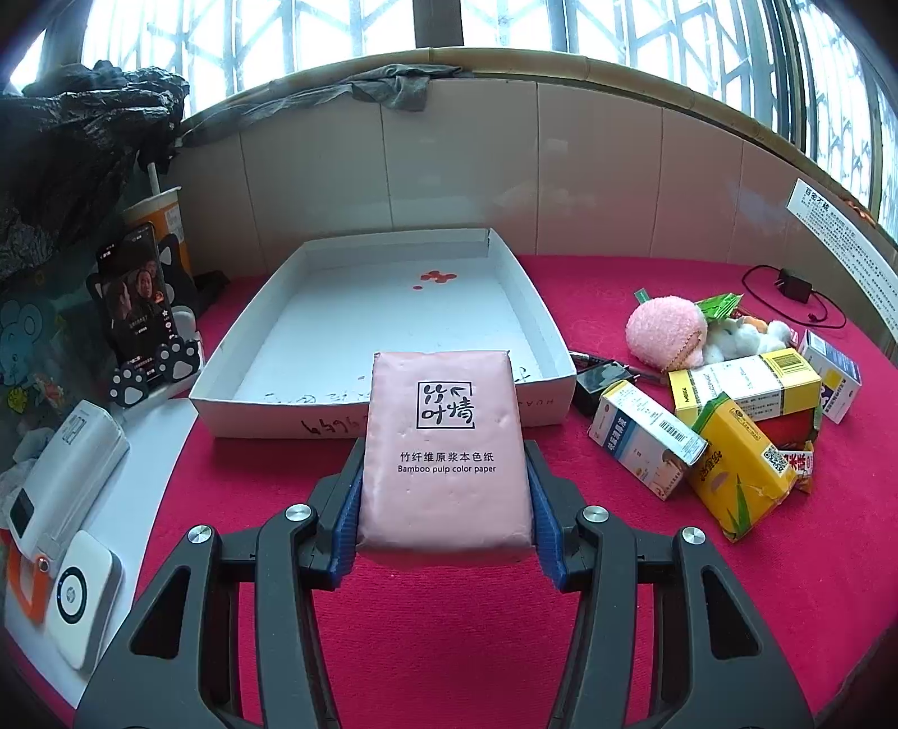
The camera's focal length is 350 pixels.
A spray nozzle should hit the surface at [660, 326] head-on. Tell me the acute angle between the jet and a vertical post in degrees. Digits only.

58

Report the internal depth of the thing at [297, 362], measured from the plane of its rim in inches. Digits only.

1.5

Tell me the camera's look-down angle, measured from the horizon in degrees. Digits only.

38

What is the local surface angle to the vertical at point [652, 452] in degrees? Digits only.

1

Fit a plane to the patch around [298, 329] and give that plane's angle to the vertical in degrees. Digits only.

90

